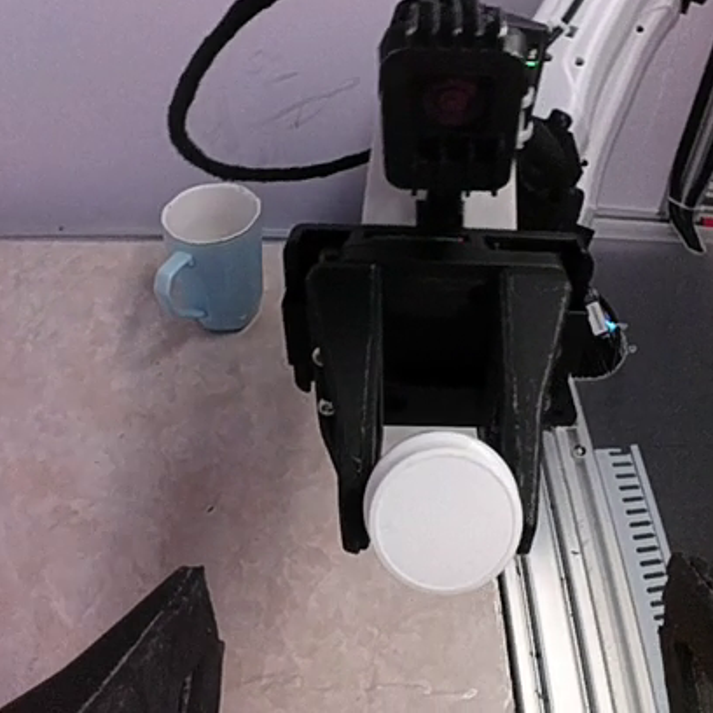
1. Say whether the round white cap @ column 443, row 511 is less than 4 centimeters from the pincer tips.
yep
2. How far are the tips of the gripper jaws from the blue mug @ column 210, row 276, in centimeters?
41.4
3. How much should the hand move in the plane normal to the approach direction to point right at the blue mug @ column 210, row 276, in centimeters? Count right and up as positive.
(-17.3, -10.4)
